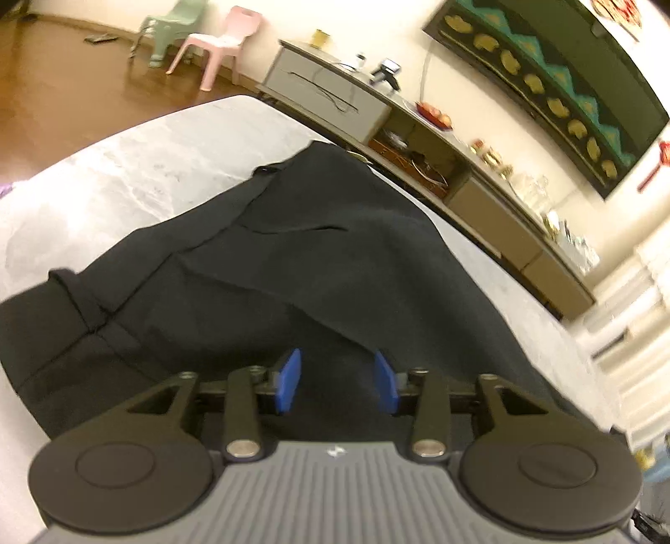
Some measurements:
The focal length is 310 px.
Depth order question: does the surface at (210, 31) come after the surface at (171, 122) going away from the camera?
Yes
Depth order question: does the surface at (392, 25) come after the surface at (339, 58) going away from the camera?
No
Tell me the distance between the camera and the surface at (560, 150).
1.34 m
The surface at (310, 116) is less than 3 m from camera, true?
Yes
what's the real distance the surface at (339, 58) to the surface at (210, 31)
0.94 m
Report the depth value at the surface at (380, 139).
1.45 m
